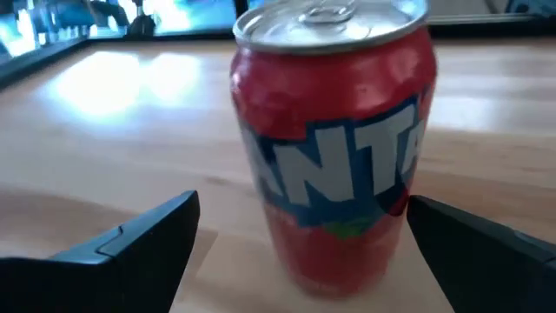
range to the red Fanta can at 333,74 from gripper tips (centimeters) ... 5.4
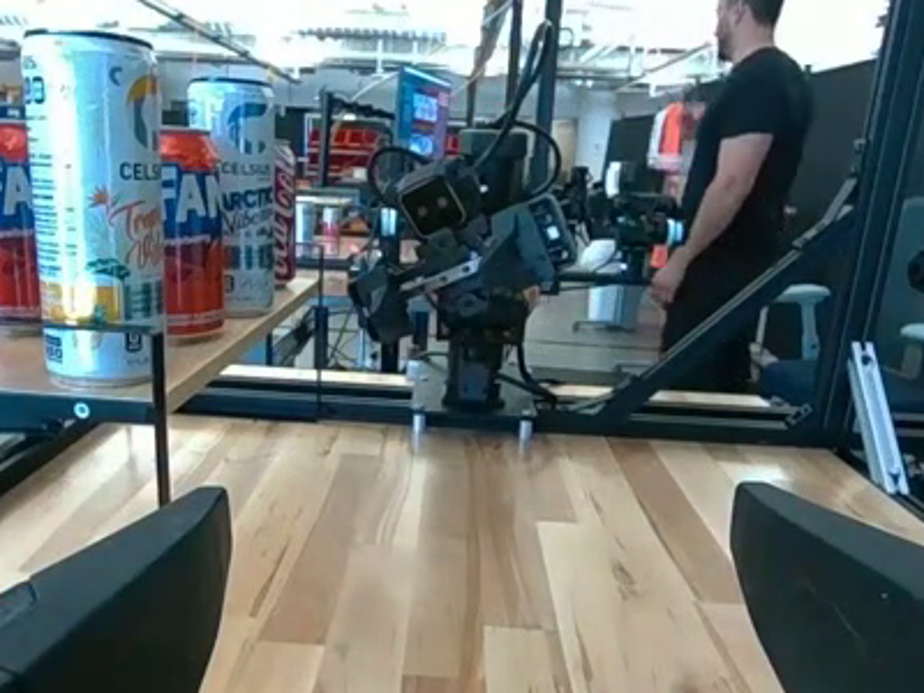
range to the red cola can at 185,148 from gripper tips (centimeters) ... 37.4
